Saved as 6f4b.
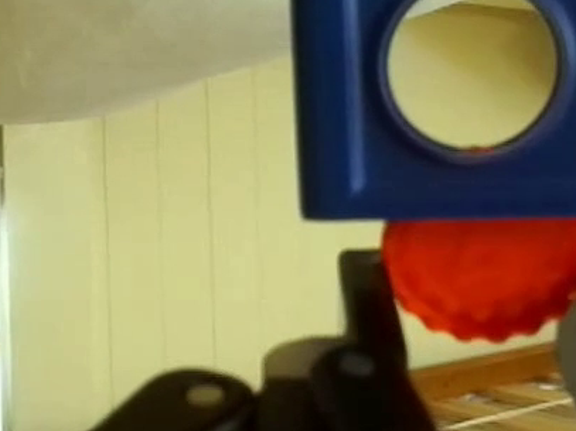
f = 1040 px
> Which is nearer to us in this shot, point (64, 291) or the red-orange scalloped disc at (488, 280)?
The red-orange scalloped disc at (488, 280)
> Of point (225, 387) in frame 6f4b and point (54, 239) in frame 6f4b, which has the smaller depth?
Point (225, 387) in frame 6f4b
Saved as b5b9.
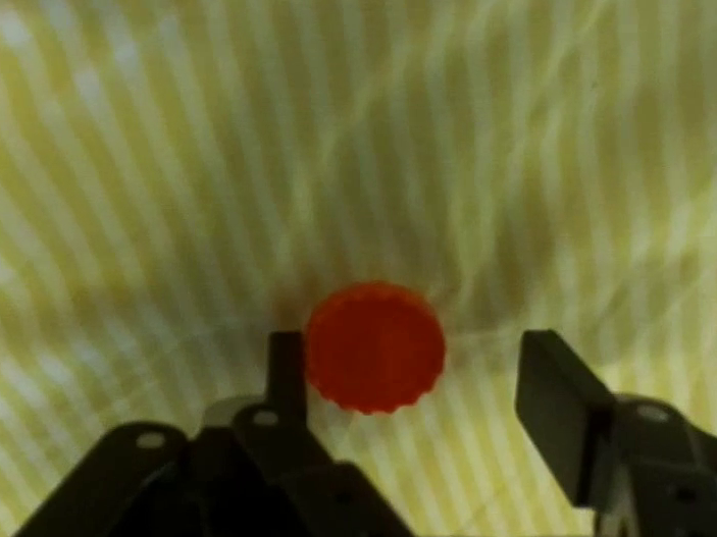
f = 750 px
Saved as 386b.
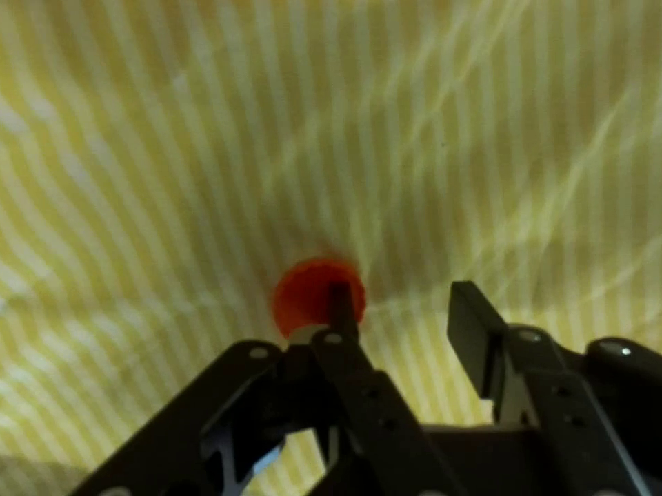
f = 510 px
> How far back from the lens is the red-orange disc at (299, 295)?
Approximately 0.16 m
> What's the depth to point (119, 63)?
Approximately 0.12 m
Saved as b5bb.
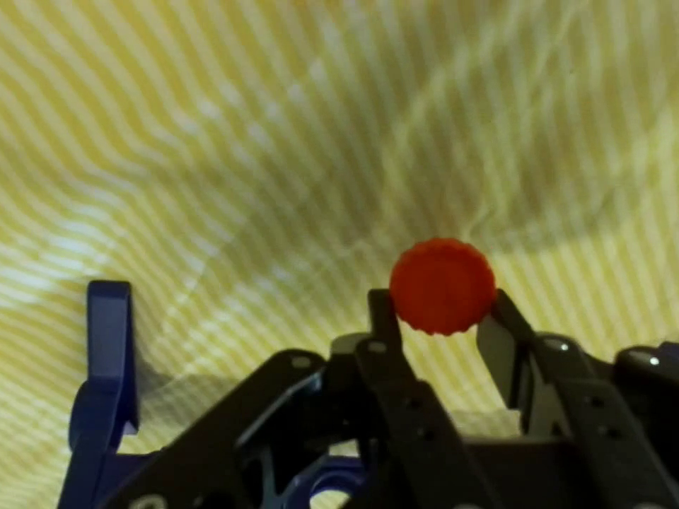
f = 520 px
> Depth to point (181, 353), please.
Approximately 0.22 m
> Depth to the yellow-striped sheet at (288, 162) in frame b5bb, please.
Approximately 0.17 m
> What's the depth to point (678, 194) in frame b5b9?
Approximately 0.17 m
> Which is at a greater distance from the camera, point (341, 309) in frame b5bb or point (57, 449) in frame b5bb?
Point (57, 449) in frame b5bb
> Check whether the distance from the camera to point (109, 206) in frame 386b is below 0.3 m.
Yes
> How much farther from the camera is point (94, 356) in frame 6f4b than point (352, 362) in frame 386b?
1.29 m
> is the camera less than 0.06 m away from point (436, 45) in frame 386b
No
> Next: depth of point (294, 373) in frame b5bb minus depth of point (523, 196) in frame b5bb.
Approximately -0.07 m
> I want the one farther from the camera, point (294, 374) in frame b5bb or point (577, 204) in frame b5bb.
Point (577, 204) in frame b5bb
